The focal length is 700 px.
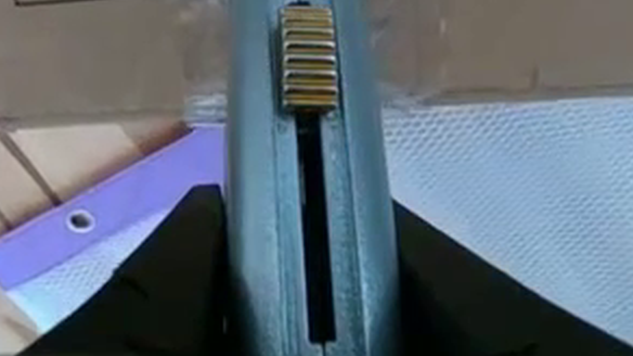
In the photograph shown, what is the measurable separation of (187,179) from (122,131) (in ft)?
0.119

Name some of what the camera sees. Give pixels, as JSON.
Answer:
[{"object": "clear plastic bag", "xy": [553, 231]}]

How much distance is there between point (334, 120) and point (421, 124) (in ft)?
0.756

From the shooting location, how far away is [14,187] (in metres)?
0.322

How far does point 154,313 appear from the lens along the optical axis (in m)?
0.066

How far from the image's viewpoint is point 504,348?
0.212 ft

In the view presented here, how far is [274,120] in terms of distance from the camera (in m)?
0.077

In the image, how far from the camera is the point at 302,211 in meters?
0.075

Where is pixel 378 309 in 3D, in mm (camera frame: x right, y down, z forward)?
(6, 13, 75)

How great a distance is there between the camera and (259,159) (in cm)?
7.7

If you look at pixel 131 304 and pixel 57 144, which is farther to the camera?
pixel 57 144

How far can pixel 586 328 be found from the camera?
2.74 inches

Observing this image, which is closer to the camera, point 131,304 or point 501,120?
point 131,304

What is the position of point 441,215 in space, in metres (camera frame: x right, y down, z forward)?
(0.054, 0.016, 0.326)

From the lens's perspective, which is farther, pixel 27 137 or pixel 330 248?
pixel 27 137

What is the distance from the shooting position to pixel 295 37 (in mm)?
78

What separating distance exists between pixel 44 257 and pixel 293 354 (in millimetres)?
297

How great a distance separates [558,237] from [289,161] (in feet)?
0.914
